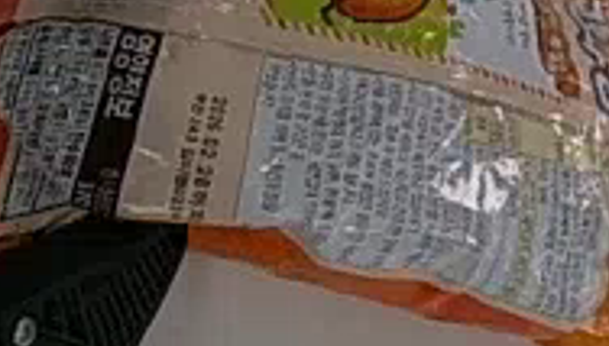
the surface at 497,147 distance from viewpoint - 193 mm.
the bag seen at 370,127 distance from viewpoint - 181 mm.
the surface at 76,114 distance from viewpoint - 172 mm.
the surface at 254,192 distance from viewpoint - 170 mm.
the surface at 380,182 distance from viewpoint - 179 mm.
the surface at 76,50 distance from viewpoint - 175 mm.
